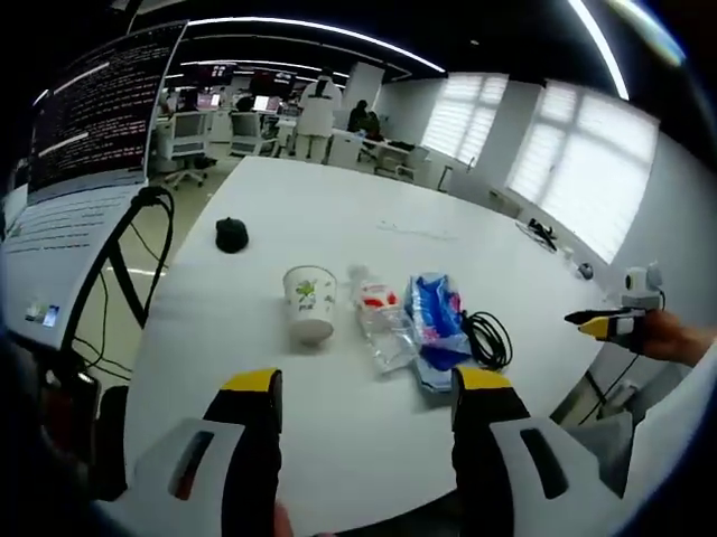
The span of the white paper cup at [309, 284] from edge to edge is two inches.
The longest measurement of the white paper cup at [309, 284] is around four inches.
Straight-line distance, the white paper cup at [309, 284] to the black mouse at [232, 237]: eight inches.
